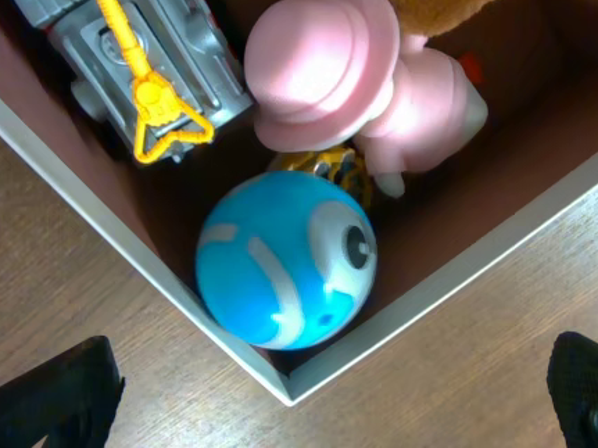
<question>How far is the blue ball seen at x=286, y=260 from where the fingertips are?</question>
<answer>42 millimetres.</answer>
